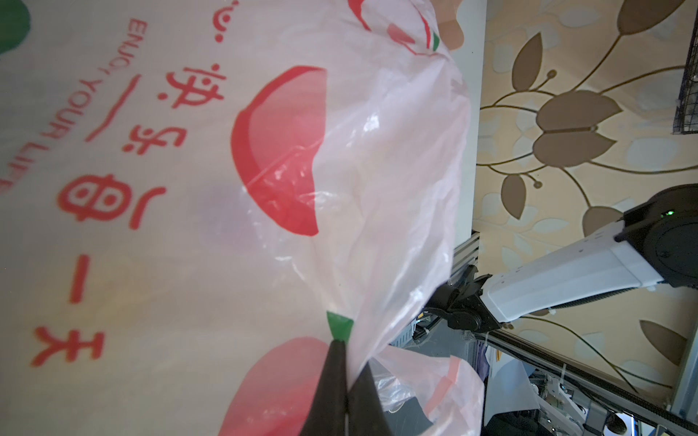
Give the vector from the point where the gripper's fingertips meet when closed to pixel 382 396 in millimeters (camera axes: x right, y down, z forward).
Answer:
(31, 86, 113)

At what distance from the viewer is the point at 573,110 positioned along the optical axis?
0.541m

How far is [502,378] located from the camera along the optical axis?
949mm

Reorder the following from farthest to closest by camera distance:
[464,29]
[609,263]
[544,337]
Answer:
[544,337], [464,29], [609,263]

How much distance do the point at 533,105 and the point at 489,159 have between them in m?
0.145

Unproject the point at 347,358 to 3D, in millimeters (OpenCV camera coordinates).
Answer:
(0, 45, 87)

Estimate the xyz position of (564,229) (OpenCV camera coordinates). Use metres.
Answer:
(0.517, 0.016, 0.585)

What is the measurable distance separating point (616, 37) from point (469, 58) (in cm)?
26.7

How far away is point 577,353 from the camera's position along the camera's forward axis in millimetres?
604

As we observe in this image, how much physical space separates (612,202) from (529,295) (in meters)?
0.366

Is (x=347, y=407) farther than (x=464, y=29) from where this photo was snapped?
No

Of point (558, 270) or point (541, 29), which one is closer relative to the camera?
point (558, 270)

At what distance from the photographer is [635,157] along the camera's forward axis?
1.591ft

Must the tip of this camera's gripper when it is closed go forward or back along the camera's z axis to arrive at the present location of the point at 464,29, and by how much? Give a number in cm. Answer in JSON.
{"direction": "forward", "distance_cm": 41.1}

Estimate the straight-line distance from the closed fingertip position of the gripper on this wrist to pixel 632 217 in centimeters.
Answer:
39.4

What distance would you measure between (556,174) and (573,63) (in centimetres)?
22.3

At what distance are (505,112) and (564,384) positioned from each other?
0.663 metres

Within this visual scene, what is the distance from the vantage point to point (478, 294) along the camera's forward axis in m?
0.412

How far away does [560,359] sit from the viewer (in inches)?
24.28

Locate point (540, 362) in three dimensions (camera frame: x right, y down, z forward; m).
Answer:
(0.503, 0.341, 0.639)

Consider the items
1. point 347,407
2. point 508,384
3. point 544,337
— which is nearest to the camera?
point 347,407

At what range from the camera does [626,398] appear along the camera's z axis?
53.2 cm

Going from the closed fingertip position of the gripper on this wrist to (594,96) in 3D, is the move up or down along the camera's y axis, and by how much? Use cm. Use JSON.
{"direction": "up", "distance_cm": 29.6}

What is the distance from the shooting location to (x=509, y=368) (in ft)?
3.126

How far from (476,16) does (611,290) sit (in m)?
0.551

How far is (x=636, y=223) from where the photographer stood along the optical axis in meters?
0.283

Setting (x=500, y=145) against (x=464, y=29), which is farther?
(x=500, y=145)
